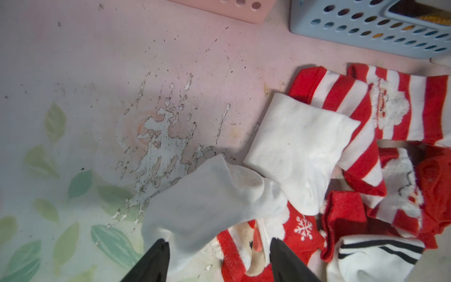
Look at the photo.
Input: The gripper needs to line up with the blue basket at <356, 22>; what side-to-side move does that take?
Output: Should be 12.6 centimeters right.
Input: Say the depth of the white sock at <303, 137>.
Output: Estimated at 15.1 centimeters.
Input: How far does the hand have to reach forward to get level with the blue basket at <356, 22>?
Output: Around 11.9 centimeters forward.
Input: Break down the path from the hand to the red Santa sock at <406, 109> into its three gripper-frame parts.
Output: I'd say 22.1 centimeters right, 4.5 centimeters up and 12.6 centimeters forward.
Input: In the left-right direction, how far is the white sock at <303, 137> from the fingers?
Output: 7.9 centimeters right, roughly.
